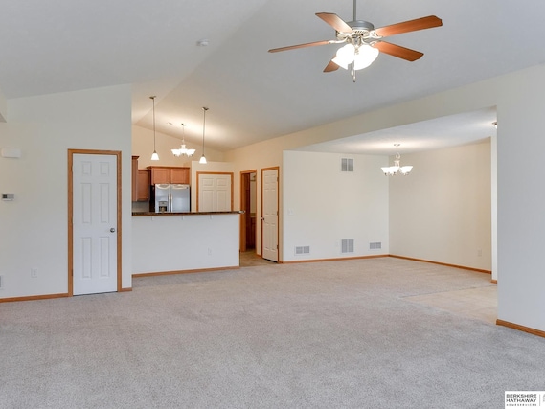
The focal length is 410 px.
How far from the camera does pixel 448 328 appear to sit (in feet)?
13.4

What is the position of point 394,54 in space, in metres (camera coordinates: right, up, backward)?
(0.88, 1.09, -3.00)

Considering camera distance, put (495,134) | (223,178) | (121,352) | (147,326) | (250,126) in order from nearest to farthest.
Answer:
(121,352)
(147,326)
(495,134)
(250,126)
(223,178)

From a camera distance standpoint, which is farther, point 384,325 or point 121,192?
point 121,192

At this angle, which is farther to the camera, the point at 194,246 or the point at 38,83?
the point at 194,246

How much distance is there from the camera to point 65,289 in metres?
5.35

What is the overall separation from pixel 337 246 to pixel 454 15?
18.9ft

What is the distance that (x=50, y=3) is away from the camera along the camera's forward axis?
2.86 m

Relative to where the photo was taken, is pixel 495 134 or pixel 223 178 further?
pixel 223 178

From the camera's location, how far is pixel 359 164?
29.4ft

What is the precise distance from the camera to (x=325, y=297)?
5.35 meters

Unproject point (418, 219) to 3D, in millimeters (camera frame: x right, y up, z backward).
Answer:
(3007, -316, -8563)

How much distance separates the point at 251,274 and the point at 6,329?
3775mm

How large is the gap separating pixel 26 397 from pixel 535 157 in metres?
4.53

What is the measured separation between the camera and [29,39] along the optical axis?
3.40 metres

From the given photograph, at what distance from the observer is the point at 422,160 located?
27.7 ft

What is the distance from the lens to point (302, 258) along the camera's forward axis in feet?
27.3

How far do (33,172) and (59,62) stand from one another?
172 centimetres

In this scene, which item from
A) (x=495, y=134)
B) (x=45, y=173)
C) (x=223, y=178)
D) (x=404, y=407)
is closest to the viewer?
(x=404, y=407)

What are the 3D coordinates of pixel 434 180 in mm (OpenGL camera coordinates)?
(3200, 474, -8198)

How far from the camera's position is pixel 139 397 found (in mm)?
2610

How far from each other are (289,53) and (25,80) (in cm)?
295

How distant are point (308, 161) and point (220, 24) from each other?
14.6 feet
